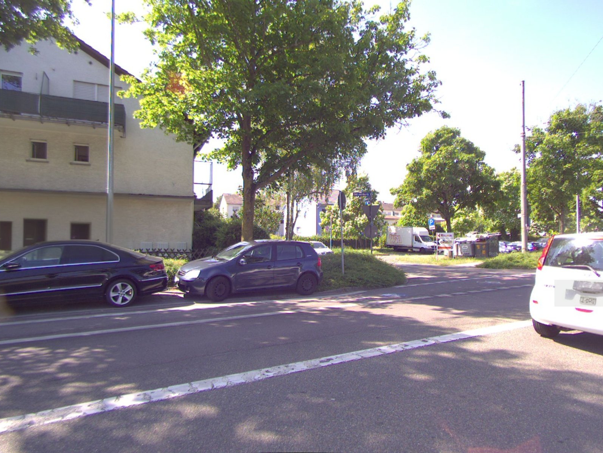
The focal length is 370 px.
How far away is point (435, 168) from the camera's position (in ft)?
91.7

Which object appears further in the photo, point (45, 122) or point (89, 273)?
point (45, 122)

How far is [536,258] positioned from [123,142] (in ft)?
56.5

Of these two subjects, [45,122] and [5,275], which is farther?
[45,122]

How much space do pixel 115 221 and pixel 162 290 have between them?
878cm

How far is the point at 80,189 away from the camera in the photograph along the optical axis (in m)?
15.5

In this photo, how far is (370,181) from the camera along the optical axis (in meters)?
46.6

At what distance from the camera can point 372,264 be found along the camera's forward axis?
44.8 feet

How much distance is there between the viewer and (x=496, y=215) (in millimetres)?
60278

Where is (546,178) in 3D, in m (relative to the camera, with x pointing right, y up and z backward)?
(16.14, 3.02, -24.53)

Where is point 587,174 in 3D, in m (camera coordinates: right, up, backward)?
(21.45, 3.73, -27.99)

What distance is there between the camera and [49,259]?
892 cm

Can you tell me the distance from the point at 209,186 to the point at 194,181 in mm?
820

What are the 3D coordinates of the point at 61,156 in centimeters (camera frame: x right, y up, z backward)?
(-1054, 297, -1626)

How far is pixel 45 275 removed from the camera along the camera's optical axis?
7.51m

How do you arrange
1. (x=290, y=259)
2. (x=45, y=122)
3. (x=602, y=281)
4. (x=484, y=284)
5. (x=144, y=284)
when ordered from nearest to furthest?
(x=602, y=281) < (x=144, y=284) < (x=290, y=259) < (x=484, y=284) < (x=45, y=122)

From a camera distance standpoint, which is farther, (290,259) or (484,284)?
(484,284)

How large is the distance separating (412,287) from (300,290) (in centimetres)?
352

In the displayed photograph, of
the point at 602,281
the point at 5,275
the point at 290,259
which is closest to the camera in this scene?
the point at 602,281

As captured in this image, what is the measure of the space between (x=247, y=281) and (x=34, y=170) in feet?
40.6

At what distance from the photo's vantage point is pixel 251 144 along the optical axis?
1349 centimetres

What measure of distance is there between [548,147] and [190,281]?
23217mm

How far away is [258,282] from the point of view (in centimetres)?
986
